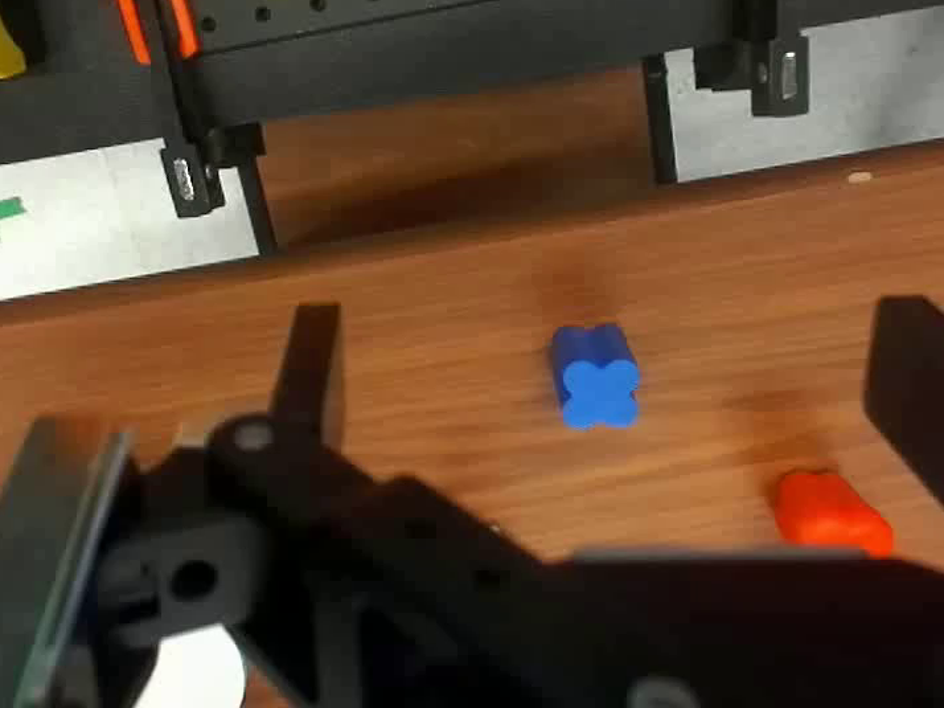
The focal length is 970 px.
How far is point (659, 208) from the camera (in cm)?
46.7
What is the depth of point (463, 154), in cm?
58.4
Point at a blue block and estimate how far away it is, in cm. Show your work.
Pixel: (598, 375)
Opposite edges: (592, 328), (598, 423)
Size in the image = sqrt((598 - 592)^2 + (423 - 328)^2) = 95 px
Physical size: about 4.6 cm
Distance = focal length * physical size / size in the image = 970 * 4.6 / 95 = 47.0 cm
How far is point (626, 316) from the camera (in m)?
0.49
